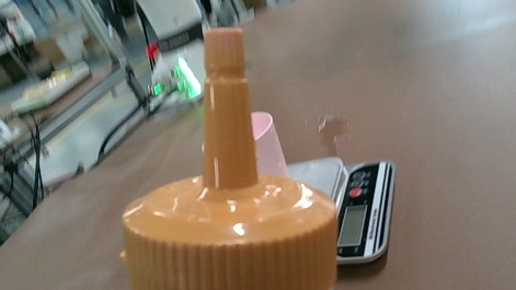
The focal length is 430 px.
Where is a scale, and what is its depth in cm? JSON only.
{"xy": [360, 188], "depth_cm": 44.0}
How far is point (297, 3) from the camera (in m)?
1.402
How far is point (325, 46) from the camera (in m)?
0.932
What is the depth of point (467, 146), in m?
0.466
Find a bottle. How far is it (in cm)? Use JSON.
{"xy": [231, 246], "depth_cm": 7.7}
